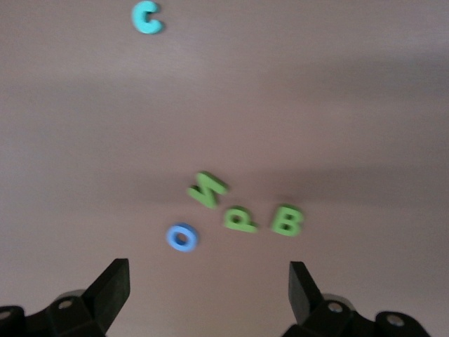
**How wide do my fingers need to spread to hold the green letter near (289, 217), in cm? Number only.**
2.8

